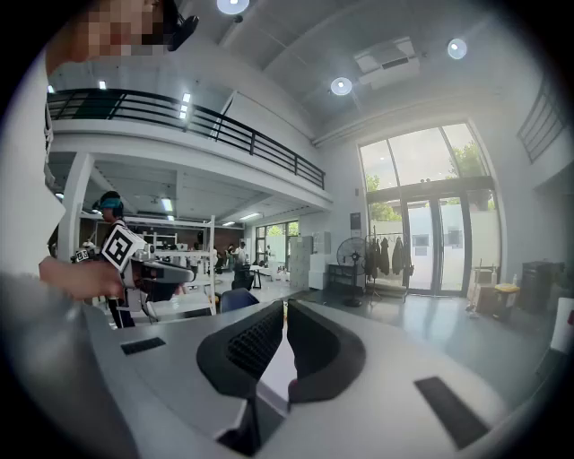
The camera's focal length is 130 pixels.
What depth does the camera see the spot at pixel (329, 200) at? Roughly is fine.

13 feet

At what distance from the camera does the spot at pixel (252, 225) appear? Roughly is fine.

21 feet

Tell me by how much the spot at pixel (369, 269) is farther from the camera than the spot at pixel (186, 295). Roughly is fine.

3 feet

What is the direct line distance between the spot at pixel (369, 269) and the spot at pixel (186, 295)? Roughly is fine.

13 feet

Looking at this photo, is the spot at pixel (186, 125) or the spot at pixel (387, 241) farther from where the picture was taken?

The spot at pixel (387, 241)

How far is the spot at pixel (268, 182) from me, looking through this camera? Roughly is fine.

9 feet

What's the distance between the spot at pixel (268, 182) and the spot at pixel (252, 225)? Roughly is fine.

13 feet

